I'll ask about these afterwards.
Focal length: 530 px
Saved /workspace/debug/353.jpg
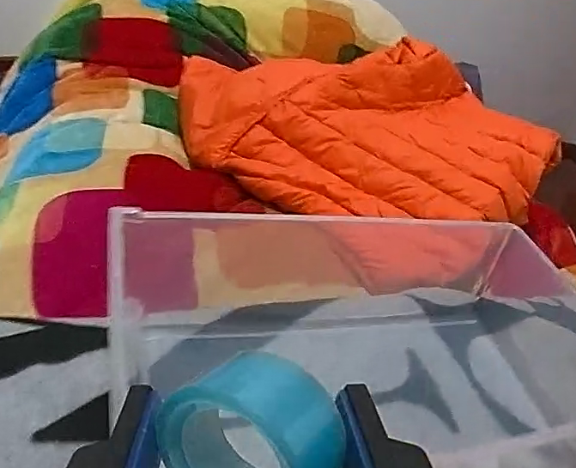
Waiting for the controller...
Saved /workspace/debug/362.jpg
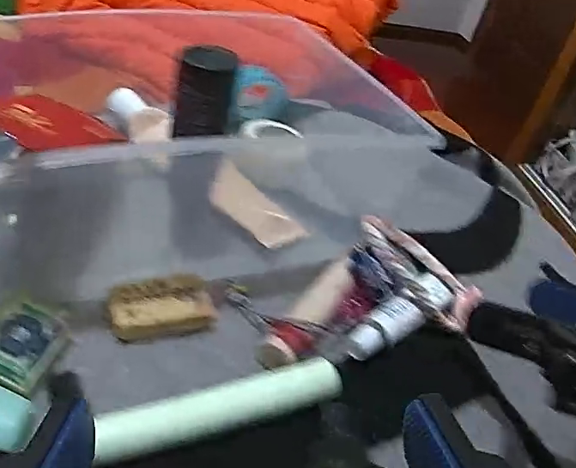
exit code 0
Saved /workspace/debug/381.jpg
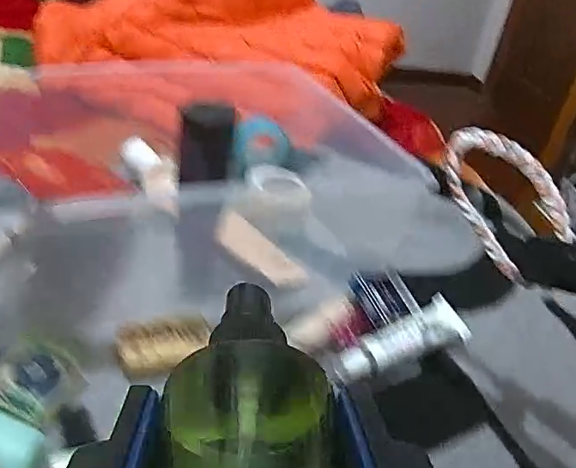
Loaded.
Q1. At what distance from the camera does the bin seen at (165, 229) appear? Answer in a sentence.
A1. It's roughly 0.196 m from the lens.

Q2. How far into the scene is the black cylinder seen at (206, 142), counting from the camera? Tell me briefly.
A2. About 0.216 m from the camera.

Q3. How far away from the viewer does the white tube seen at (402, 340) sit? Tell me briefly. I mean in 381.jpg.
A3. Around 0.235 m.

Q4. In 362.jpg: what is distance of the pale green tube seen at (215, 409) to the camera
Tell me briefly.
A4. Somewhere near 0.170 m.

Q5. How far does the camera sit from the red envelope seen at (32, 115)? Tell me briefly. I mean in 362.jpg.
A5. Roughly 0.211 m.

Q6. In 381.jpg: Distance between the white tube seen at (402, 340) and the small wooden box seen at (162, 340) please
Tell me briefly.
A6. Just about 0.108 m.

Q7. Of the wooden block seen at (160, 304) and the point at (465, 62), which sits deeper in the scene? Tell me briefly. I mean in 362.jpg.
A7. The point at (465, 62).

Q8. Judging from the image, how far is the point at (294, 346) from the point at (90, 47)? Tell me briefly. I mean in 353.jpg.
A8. Straight line: 0.633 m.

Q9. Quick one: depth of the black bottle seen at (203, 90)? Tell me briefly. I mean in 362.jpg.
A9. Roughly 0.199 m.

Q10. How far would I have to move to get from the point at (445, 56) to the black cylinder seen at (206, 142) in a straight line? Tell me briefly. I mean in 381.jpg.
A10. approx 2.471 m

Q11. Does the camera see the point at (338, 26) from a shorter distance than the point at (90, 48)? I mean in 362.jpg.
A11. Nope.

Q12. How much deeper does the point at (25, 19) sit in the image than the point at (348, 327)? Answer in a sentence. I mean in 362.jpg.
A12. The point at (25, 19) is farther by 0.035 m.

